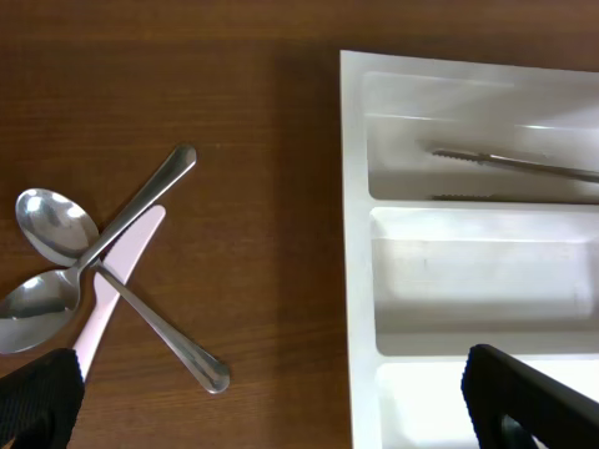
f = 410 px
Query: I'd like the distance from the camera to the point at <321, 420>.
Result: About 11.3 in.
Query: How far is the point at <363, 341> from where the picture was taken?
Result: The point at <363, 341> sits about 10.1 in away.
Query: Give me the range from the camera to the point at <61, 29>.
Result: Close to 12.6 in.
Query: depth of the point at <46, 253>
Result: Depth: 10.7 in.
Query: For the point at <292, 99> and the point at <8, 205>, which is farther from the camera?
Result: I think the point at <292, 99>.
Query: Tell me the distance between the camera and the point at <21, 387>.
Result: Roughly 2.8 in.
